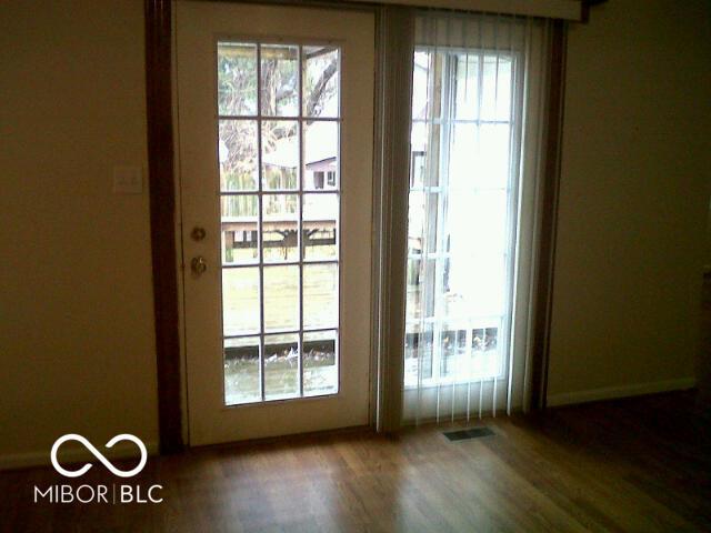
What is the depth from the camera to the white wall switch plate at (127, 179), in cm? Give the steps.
Edge pixels: (112, 180), (143, 180)
Real span across the line of sight ~ 13.0 cm
Span in the image = 143 - 112 = 31 px
Focal length ~ 670 px
Distance from the camera = focal length * real span / span in the image = 670 * 13.0 / 31 = 281.0 cm
